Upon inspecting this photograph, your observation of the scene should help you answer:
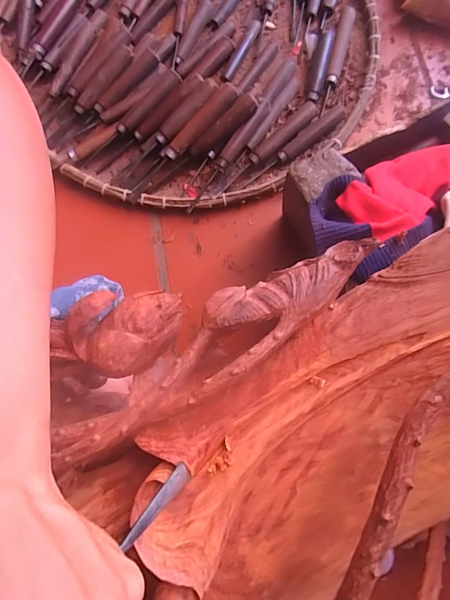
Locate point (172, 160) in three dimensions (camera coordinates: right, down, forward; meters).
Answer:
(-0.067, -0.180, 0.483)

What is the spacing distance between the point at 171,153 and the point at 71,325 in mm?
311

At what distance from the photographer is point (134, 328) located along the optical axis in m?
0.223

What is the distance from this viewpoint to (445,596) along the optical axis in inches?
16.15

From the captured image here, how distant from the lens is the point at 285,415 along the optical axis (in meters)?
0.215

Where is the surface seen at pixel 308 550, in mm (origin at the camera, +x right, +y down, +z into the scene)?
(44, 129, 212)

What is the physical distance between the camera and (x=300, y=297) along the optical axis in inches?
8.62

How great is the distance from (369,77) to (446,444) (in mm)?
466

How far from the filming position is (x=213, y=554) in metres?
0.215

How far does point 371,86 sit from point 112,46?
353 mm

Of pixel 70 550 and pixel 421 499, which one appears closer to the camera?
pixel 70 550

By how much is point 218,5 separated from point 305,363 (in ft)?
1.821

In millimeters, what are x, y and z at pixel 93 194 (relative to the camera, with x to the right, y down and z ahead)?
(-169, -138, 499)

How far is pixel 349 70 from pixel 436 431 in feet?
1.612

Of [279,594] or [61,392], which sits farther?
[61,392]

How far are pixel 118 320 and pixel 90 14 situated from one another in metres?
0.522

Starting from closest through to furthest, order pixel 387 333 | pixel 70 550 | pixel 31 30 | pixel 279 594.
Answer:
pixel 70 550 → pixel 387 333 → pixel 279 594 → pixel 31 30

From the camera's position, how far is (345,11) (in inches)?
19.19

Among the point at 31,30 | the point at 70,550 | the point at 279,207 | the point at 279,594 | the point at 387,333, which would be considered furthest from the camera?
the point at 31,30

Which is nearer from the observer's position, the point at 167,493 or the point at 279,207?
the point at 167,493

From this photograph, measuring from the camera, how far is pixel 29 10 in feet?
1.707

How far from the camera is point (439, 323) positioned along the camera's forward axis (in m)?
0.185

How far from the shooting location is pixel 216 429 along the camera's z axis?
0.736 ft
